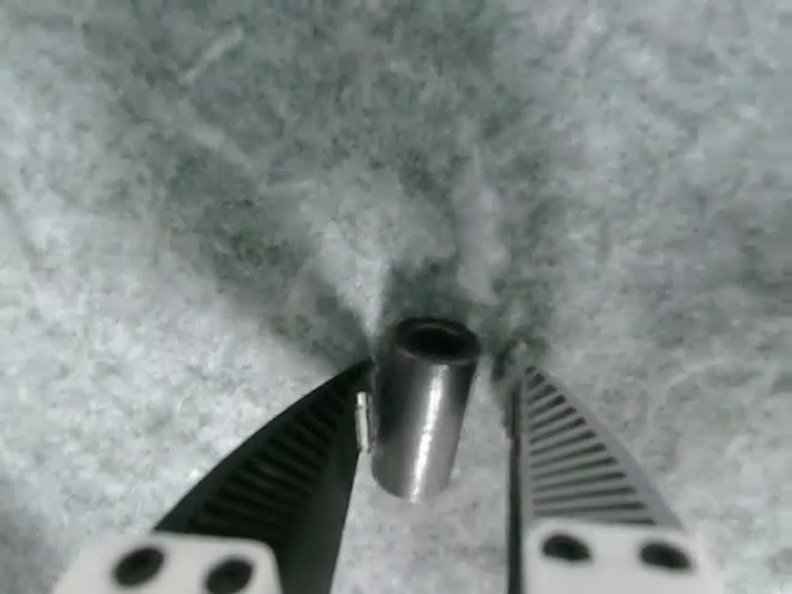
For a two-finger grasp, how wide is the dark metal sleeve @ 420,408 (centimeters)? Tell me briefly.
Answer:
The estimated width of the dark metal sleeve @ 420,408 is 2.0 cm.
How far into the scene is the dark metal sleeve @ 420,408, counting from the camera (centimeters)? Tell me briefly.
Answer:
The dark metal sleeve @ 420,408 appears at a camera distance of 10.9 cm.
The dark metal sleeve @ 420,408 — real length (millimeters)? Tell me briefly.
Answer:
From one end to the other, the dark metal sleeve @ 420,408 is roughly 39 mm.
